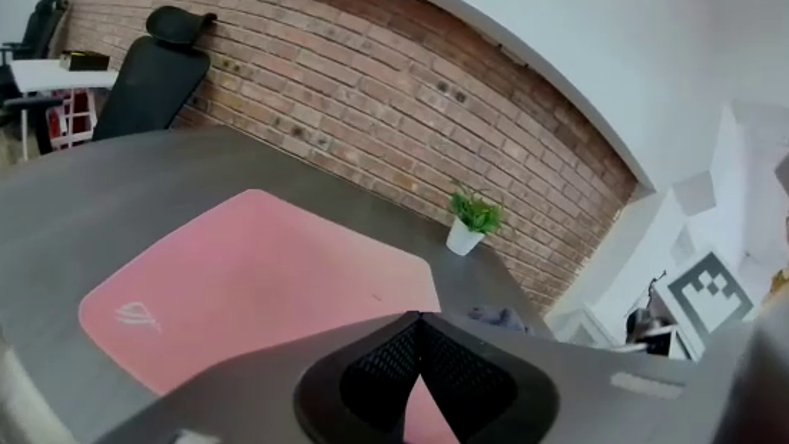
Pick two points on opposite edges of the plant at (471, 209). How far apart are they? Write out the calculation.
Physical size ~ 16.5 cm
Edges: (452, 197), (498, 226)
Apparent size = sqrt((498 - 452)**2 + (226 - 197)**2) = 54 px
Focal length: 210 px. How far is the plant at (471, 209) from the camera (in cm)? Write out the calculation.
Distance from the camera = focal length * physical size / apparent size = 210 * 16.5 / 54 = 64.2 cm
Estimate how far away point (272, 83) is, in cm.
61.2
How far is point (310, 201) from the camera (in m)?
0.49
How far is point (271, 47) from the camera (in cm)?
56.7
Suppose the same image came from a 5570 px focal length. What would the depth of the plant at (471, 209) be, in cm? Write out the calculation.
Distance from the camera = focal length * physical size / apparent size = 5570 * 16.5 / 54 = 1701.9 cm
